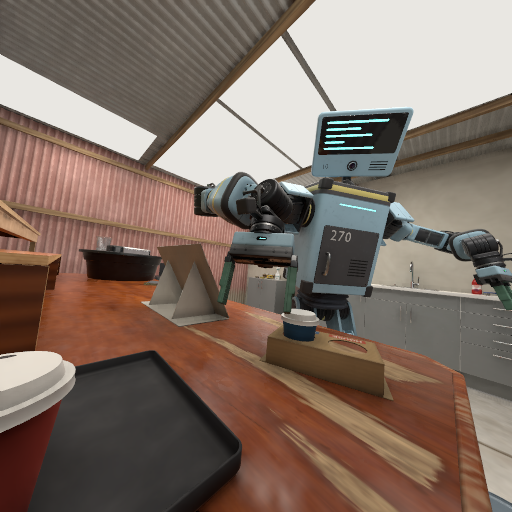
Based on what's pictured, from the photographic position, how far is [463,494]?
17.9cm

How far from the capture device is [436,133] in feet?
6.81

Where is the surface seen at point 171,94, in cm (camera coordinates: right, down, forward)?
(-82.4, -157.5, 185.8)

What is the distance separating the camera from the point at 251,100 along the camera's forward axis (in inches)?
72.25

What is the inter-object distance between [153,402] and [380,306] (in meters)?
2.76

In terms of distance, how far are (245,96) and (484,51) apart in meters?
1.74

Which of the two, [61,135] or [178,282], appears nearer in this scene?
[178,282]

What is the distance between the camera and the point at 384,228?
32.00 inches

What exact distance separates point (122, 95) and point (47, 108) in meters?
1.03

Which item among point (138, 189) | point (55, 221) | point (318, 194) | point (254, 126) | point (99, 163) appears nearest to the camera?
point (318, 194)

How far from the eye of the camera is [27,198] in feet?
7.73

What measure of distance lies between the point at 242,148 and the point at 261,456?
291.0cm

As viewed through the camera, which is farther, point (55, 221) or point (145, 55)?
point (55, 221)

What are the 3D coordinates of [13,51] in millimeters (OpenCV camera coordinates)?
(-2023, -1706, 1590)

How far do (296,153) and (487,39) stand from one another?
5.423ft

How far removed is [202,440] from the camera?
0.680 feet

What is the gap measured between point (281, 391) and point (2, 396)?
1.009 feet

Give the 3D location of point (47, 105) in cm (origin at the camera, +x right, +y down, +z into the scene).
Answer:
(-231.1, -166.8, 211.2)

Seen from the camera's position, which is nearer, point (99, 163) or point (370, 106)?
point (370, 106)

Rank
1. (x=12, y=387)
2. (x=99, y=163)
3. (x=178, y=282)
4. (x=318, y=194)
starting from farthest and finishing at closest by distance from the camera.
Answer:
(x=99, y=163) → (x=178, y=282) → (x=318, y=194) → (x=12, y=387)

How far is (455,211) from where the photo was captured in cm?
242.3

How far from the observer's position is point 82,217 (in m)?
2.68

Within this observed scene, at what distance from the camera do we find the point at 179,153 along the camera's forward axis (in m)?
2.82
